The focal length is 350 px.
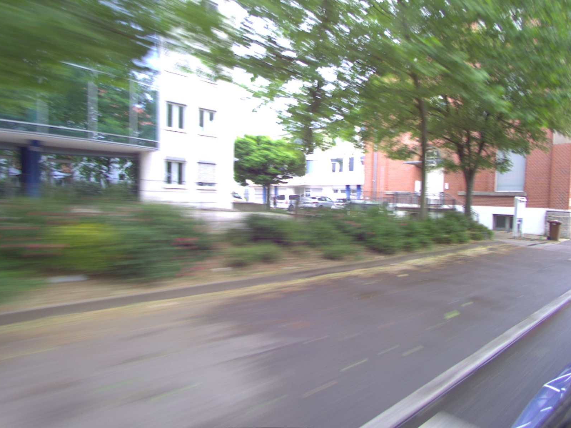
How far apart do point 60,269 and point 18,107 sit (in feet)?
15.3

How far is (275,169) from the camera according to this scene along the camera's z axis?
83.1 feet

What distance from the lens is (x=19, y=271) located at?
4.37 m

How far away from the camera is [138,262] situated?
4878 millimetres

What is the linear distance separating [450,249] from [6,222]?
10819 millimetres

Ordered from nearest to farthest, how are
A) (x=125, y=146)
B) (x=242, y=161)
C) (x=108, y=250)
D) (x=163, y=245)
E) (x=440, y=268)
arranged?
(x=108, y=250)
(x=163, y=245)
(x=440, y=268)
(x=125, y=146)
(x=242, y=161)

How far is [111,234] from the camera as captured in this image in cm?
488

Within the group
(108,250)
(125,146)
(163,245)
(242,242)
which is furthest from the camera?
(125,146)

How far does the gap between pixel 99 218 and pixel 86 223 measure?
1.91 ft

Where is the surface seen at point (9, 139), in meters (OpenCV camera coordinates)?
(-13.22, -3.41, 16.38)

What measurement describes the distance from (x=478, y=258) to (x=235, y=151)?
18685 millimetres

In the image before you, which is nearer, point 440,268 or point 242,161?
point 440,268

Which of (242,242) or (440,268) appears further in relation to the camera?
(440,268)

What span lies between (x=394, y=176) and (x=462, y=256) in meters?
15.4

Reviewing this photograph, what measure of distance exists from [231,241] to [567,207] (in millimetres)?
18320

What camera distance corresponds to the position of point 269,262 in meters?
6.84

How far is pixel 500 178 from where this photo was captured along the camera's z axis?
20.4 m

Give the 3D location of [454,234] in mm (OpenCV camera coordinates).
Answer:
(5491, 629, 11745)

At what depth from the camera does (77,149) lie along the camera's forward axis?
1885 centimetres

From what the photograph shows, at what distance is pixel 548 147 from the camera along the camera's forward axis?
613 inches

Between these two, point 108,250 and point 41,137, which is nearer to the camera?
point 108,250

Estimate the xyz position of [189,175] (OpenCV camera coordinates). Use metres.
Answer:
(-5.88, -2.26, 21.34)

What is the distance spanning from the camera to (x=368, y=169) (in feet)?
86.9
